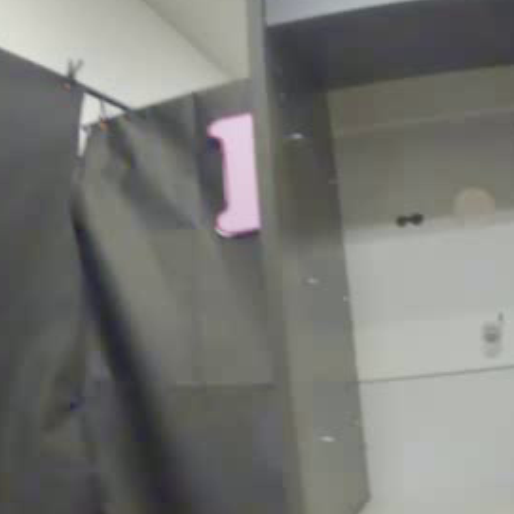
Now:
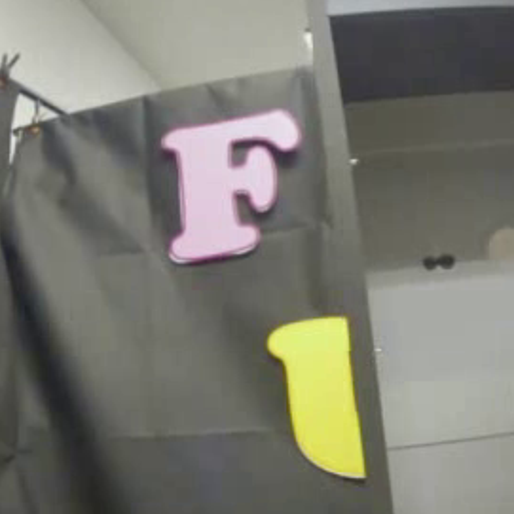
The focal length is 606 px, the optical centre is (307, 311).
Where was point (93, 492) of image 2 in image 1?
[146, 435]
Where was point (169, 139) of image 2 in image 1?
[214, 129]
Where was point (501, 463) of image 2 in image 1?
[463, 397]
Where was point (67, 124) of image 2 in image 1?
[128, 119]
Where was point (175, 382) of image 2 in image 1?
[219, 339]
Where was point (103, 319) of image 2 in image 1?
[159, 286]
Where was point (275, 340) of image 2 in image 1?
hidden
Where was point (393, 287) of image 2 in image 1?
[368, 242]
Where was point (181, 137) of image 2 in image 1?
[223, 127]
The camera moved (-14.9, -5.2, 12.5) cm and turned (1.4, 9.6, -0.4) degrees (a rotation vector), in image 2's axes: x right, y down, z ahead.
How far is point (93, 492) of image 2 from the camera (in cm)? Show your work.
Same point in image 1: (146, 435)
Lens distortion: too large to triangulate
Estimated depth: about 101.8 cm
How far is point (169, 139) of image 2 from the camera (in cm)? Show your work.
Same point in image 1: (214, 129)
Lens distortion: too large to triangulate
Estimated depth: about 119.3 cm
